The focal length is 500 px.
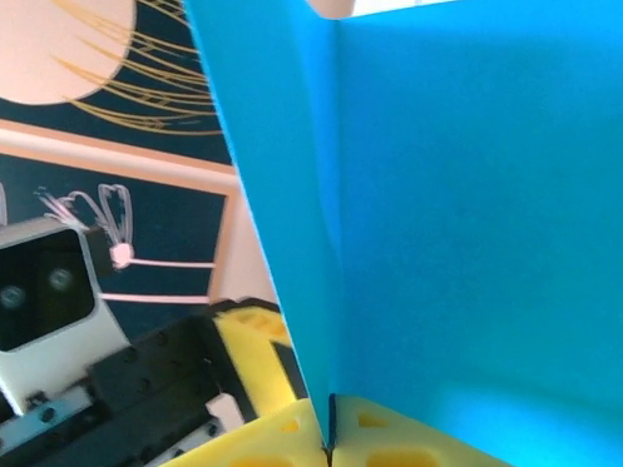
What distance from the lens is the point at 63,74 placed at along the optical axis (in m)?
0.64

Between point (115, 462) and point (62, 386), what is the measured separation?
40mm

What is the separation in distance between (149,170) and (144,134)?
4.9 centimetres

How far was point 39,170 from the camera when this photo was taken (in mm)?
657

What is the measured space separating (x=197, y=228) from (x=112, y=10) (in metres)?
0.30

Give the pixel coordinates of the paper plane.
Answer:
(522, 188)

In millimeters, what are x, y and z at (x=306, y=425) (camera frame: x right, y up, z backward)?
(-1, -31, -78)

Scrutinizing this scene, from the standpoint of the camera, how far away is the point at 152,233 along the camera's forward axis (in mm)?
708

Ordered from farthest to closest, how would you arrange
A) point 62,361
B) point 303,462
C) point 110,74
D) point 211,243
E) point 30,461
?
point 211,243
point 110,74
point 62,361
point 30,461
point 303,462

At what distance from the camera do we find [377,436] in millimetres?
74

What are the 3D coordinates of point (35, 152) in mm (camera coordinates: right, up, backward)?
(-361, 107, -652)

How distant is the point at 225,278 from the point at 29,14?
16.68 inches

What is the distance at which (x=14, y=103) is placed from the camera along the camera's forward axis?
2.084 ft

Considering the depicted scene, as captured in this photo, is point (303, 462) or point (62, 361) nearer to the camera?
point (303, 462)

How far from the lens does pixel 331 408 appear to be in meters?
0.08

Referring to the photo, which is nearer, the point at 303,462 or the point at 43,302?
the point at 303,462

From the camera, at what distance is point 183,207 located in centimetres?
71.0

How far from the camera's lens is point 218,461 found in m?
0.07
